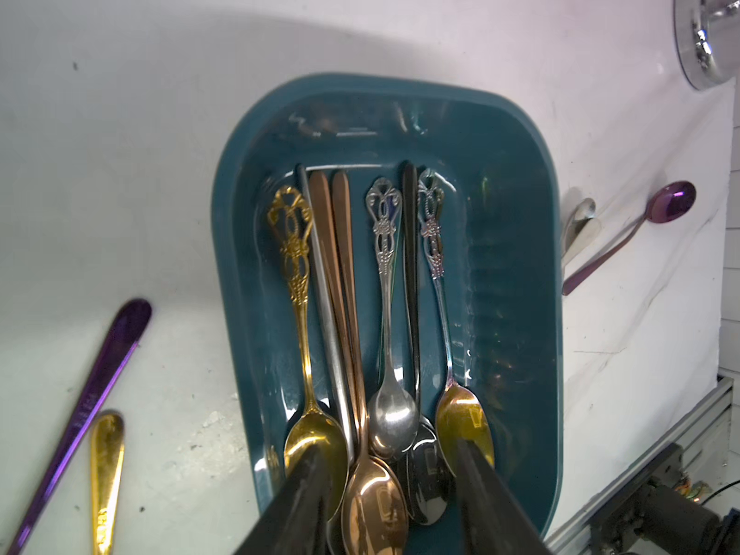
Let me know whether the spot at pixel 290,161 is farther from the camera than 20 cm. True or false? False.
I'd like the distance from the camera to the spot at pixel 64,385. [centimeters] 13.5 cm.
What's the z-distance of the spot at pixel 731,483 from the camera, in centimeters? 49.0 cm.
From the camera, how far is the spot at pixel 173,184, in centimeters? 14.4 cm.
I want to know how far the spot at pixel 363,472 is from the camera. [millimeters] 177 mm.
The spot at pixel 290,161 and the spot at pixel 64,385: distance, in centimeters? 13.2 cm.
